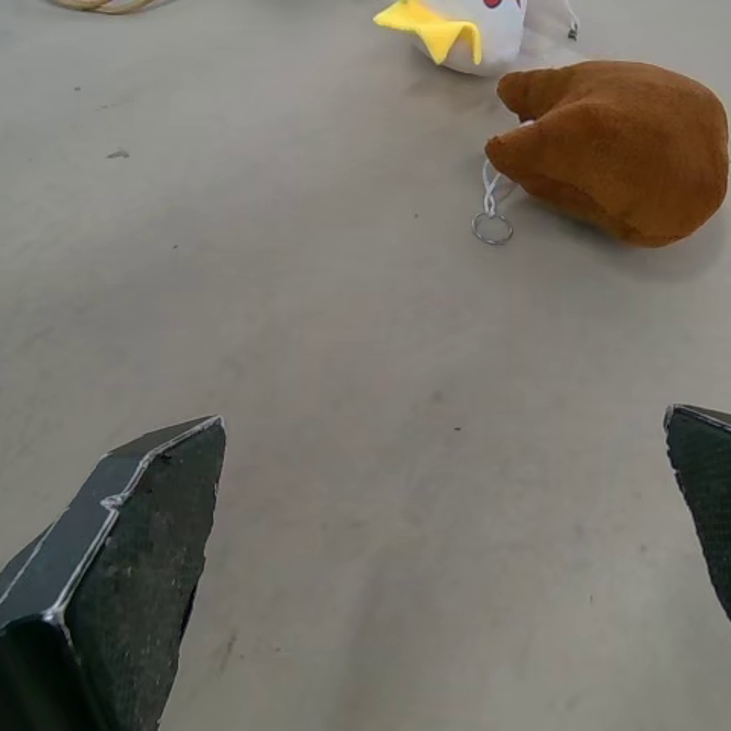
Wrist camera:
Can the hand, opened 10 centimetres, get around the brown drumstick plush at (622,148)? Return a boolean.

true

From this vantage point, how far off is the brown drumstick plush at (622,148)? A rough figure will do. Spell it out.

twenty-one centimetres

